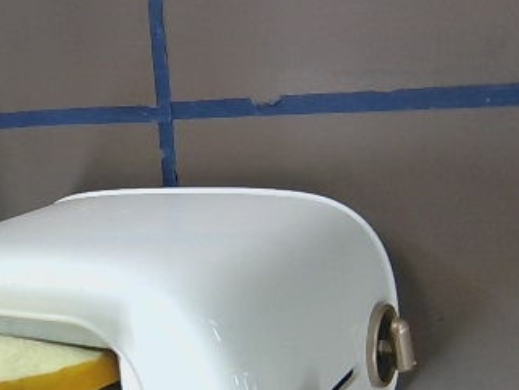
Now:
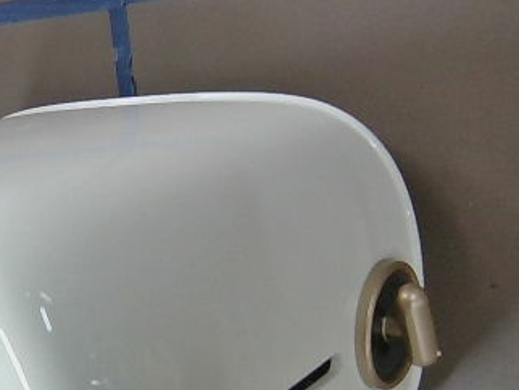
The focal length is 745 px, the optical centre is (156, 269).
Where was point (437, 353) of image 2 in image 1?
[413, 363]
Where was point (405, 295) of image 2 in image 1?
[395, 325]
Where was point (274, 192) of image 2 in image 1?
[317, 261]
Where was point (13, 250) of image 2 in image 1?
[193, 300]
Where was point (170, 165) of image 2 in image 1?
[256, 244]
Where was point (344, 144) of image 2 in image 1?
[348, 227]
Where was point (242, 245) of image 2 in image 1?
[307, 295]
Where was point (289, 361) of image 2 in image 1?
[334, 367]
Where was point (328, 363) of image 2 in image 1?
[352, 370]
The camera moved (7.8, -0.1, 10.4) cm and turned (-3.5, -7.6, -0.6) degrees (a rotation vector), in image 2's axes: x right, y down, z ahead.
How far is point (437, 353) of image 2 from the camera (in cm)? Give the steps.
Match in image 1: (413, 363)
Lens distortion: small
With the camera's turn undone = (413, 363) rotated by (3.5, 7.6, 0.6) degrees = (527, 324)
Parallax in x = 527 − 437 = 90 px
Pixels from centre = 527 − 156 = 371 px
Depth = (focal length × move right − pixels from centre × move ahead) / parallax = (745 × 7.8 − 371 × 10.4) / 90 = (5811 − 3858.4) / 90 = 1952.6 / 90 = 21.7 cm
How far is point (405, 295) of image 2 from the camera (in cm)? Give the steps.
Match in image 1: (395, 325)
Lens distortion: small
With the camera's turn undone = (395, 325) rotated by (3.5, 7.6, 0.6) degrees = (508, 284)
Parallax in x = 508 − 405 = 103 px
Pixels from centre = 508 − 156 = 352 px
Depth = (focal length × move right − pixels from centre × move ahead) / parallax = (745 × 7.8 − 352 × 10.4) / 103 = (5811 − 3660.8) / 103 = 2150.2 / 103 = 20.9 cm
